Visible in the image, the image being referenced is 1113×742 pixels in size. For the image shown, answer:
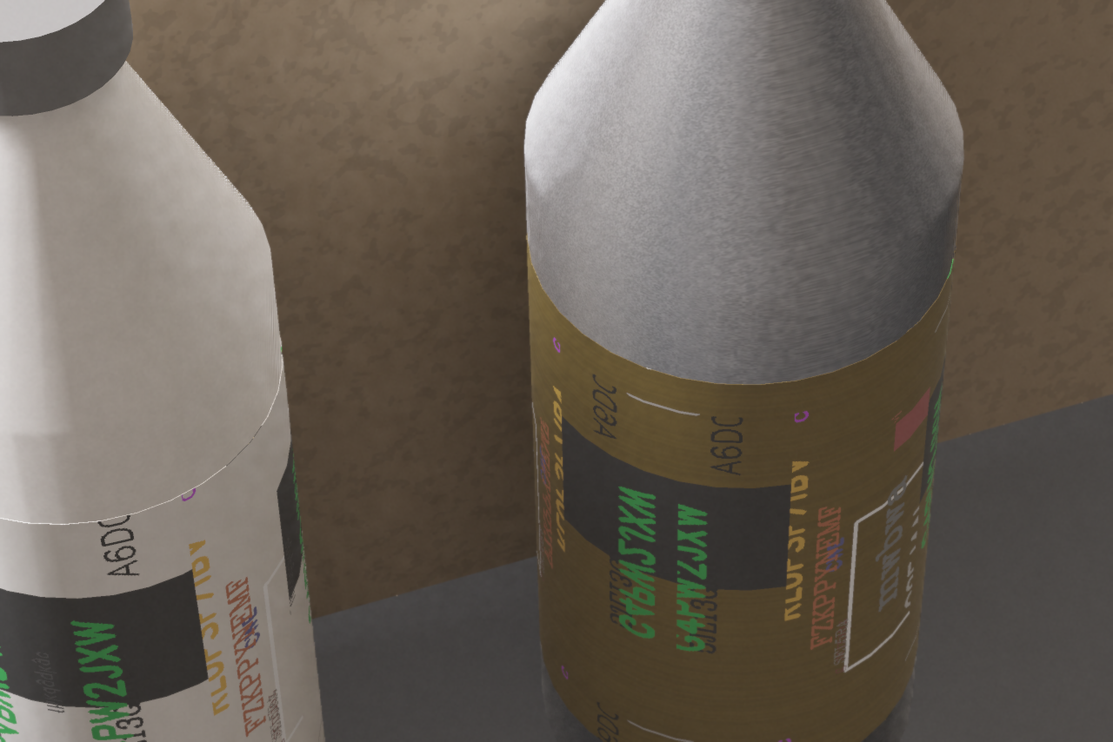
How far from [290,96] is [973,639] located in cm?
17.2

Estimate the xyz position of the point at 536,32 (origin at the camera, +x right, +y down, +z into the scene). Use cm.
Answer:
(-0.3, -5.4, 54.3)

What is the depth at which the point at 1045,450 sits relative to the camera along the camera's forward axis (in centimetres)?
65.1

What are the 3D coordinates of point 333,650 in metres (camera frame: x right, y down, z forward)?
(-0.041, 0.051, 0.621)

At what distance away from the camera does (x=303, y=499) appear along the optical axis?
602mm

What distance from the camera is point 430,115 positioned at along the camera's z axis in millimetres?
548

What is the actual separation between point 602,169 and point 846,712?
12.4cm

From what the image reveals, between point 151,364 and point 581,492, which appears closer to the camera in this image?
point 151,364

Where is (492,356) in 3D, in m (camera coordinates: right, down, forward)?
(-0.011, -0.002, 0.593)

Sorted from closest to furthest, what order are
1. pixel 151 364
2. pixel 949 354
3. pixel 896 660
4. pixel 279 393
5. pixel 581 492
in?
pixel 151 364 → pixel 279 393 → pixel 581 492 → pixel 896 660 → pixel 949 354

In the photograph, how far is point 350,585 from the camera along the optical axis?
62.3cm

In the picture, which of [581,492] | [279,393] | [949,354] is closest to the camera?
[279,393]

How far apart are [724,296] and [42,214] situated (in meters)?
0.10

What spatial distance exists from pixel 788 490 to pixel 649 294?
46mm

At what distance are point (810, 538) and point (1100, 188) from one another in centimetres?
11.5

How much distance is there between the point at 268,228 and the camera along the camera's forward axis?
0.55 meters

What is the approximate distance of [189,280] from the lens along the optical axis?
47.7 cm

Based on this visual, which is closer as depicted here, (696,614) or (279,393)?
(279,393)

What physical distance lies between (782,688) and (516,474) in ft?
0.25

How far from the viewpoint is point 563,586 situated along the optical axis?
1.864 ft

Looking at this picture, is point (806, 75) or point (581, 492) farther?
point (581, 492)

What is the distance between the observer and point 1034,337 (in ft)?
2.10

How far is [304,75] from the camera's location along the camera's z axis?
532 millimetres
